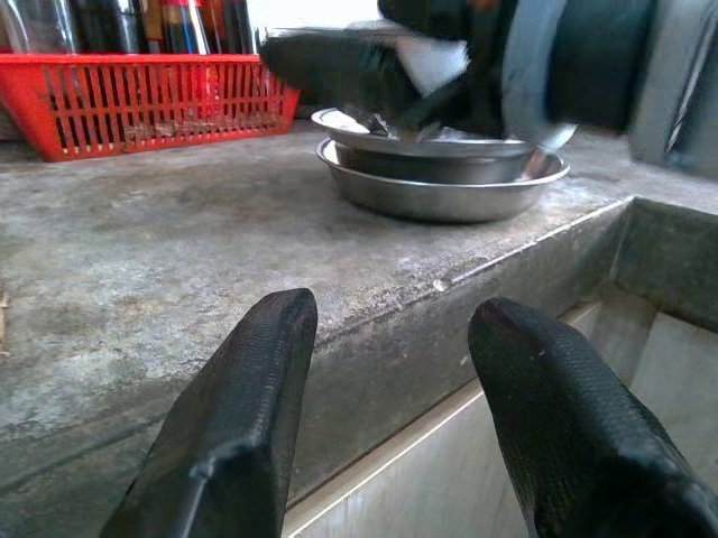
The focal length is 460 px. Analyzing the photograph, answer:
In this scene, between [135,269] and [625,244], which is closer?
[135,269]

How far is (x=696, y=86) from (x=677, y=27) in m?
0.015

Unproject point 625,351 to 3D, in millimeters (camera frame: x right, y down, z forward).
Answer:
(227, 72, 389)

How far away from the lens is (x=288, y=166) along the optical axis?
1.277ft

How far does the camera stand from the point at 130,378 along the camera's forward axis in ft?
0.465

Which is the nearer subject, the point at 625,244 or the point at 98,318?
the point at 98,318

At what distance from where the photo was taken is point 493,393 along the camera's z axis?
0.294 ft

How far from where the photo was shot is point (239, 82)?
448mm

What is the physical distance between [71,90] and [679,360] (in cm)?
53.2

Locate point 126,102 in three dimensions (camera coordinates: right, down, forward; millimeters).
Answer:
(-206, -144, 393)

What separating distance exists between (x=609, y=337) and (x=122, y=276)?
14.90 inches

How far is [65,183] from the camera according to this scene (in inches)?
12.96

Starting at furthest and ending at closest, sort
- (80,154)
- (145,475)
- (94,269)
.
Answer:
(80,154) > (94,269) > (145,475)

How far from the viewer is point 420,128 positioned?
6.85 inches

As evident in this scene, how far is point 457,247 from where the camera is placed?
242 mm

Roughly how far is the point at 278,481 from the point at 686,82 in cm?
12.5

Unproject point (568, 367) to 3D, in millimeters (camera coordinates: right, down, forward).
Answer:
(31, 15, 68)

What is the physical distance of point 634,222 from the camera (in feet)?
1.123

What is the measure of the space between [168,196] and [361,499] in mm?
227

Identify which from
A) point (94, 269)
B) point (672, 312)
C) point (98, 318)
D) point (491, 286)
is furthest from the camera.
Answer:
point (672, 312)

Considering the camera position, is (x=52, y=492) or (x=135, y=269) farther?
(x=135, y=269)

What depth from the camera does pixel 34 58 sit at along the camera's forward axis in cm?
32.9

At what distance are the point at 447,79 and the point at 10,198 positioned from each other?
294mm
